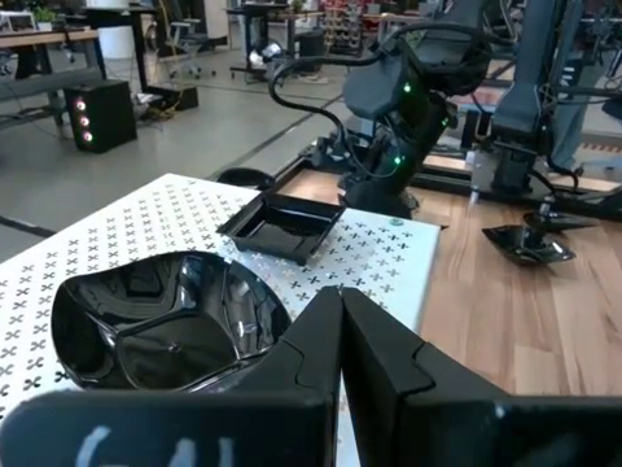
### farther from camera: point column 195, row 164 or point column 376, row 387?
Point column 195, row 164

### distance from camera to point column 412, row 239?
Around 0.29 meters

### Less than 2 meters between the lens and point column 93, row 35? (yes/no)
No

